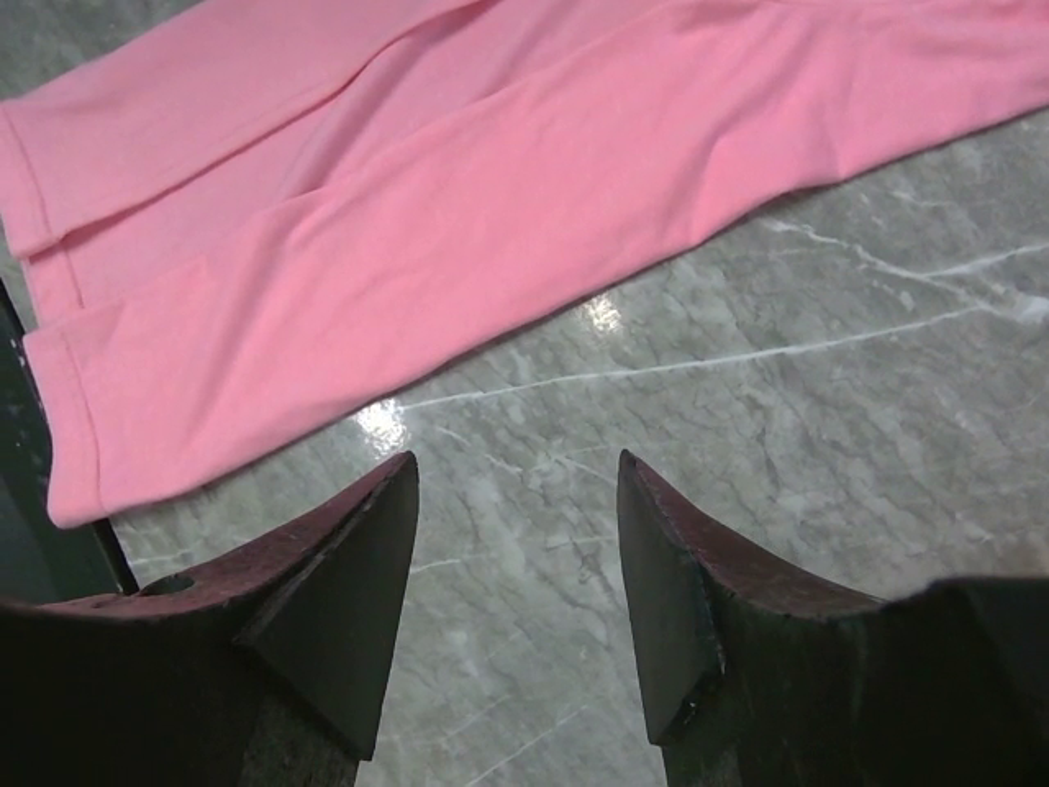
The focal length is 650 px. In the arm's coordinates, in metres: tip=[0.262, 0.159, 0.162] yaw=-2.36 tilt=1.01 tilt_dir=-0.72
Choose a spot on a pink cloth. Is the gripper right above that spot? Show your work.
Pink cloth: at (354, 205)
Going straight down, the gripper lands at: (562, 473)
Offset right in the image ≈ -0.104 m
Offset up in the image ≈ 0.133 m
Image right, in the arm's axes = (cos(yaw), sin(yaw)) = (cos(-2.36), sin(-2.36)) = (-0.710, -0.704)
Image up, in the arm's axes = (-sin(yaw), cos(yaw)) = (0.704, -0.710)
Move = offset right · image right + offset up · image up = -0.104 · (-0.710, -0.704) + 0.133 · (0.704, -0.710) = (0.167, -0.021) m
New position = tip + move = (0.262, 0.159) + (0.167, -0.021) = (0.429, 0.138) m
Distance to move = √(0.167² + (-0.021)²) = 0.168 m
Lined up (within 0.02 m)? 0.168 ≥ 0.02, so no
